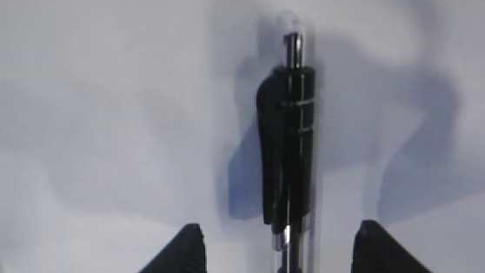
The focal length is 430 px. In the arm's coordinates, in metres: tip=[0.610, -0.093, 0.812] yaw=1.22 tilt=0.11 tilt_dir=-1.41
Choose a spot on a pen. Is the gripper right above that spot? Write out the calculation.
Pen: pixel (289, 214)
Spot straight below the gripper: (276, 225)
Offset right in the picture ≈ 0.004 m
Offset up in the picture ≈ 0.004 m
Picture right, in the arm's axes = (cos(yaw), sin(yaw)) = (cos(1.22), sin(1.22)) = (0.344, 0.939)
Picture up, in the arm's axes = (-sin(yaw), cos(yaw)) = (-0.939, 0.344)
Move = offset right × picture right + offset up × picture up = 0.004 × (0.344, 0.939) + 0.004 × (-0.939, 0.344) = (-0.002, 0.005) m
Goal = tip + move = (0.610, -0.093) + (-0.002, 0.005) = (0.608, -0.088) m
Distance to move = √((-0.002)² + 0.005²) = 0.005 m
Lined up (within 0.02 m)? 0.005 < 0.02, so yes
